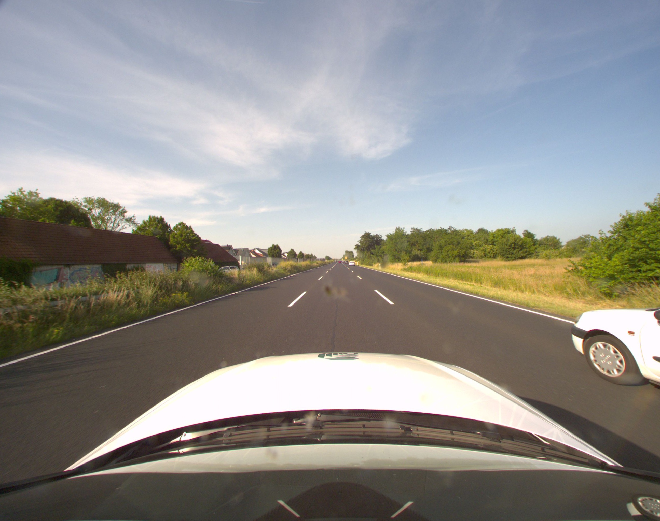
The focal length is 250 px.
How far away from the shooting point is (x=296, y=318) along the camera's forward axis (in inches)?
264

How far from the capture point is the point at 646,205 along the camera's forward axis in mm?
10413

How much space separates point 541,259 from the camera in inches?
1728

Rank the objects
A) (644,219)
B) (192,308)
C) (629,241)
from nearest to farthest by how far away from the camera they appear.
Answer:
(192,308) < (629,241) < (644,219)

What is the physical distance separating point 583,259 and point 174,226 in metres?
47.4

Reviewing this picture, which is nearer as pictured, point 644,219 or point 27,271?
point 644,219

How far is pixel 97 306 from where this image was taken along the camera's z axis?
6498 millimetres

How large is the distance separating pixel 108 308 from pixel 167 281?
2762mm

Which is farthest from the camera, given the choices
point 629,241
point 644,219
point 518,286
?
point 518,286

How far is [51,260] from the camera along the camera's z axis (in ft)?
71.2

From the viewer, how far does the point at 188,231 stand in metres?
39.2

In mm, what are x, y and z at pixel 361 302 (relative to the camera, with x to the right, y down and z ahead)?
(984, 1540, 8862)

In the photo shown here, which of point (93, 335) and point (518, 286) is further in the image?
point (518, 286)

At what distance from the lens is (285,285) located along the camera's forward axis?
52.9ft

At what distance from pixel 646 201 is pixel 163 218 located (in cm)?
5138

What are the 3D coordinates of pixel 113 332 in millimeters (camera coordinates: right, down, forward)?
(-5024, 1642, 5624)

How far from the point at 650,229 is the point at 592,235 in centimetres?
248

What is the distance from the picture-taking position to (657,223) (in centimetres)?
975

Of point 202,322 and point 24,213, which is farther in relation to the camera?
point 24,213

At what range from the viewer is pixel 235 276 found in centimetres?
1532

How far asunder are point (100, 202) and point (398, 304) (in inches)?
4140

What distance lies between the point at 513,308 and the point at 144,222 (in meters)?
49.2

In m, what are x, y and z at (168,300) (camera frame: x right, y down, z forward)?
(-5.72, 1.40, 8.50)
